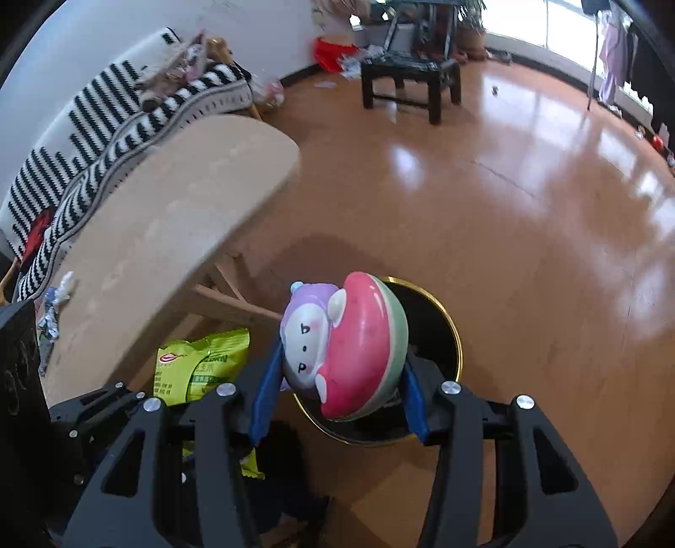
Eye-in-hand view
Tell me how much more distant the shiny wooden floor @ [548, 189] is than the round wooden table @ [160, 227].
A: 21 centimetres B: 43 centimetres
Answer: B: 43 centimetres
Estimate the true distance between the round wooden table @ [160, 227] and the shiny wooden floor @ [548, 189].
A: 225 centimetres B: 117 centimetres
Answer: B: 117 centimetres
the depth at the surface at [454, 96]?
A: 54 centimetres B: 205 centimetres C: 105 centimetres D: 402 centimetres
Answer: C: 105 centimetres
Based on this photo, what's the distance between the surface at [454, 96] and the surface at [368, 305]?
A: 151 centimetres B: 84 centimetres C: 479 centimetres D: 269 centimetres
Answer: A: 151 centimetres
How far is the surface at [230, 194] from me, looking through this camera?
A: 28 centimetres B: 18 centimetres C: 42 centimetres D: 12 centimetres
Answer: A: 28 centimetres
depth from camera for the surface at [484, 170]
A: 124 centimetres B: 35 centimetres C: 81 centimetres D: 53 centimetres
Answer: C: 81 centimetres
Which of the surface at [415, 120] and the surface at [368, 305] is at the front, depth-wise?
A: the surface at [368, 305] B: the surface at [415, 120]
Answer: A: the surface at [368, 305]
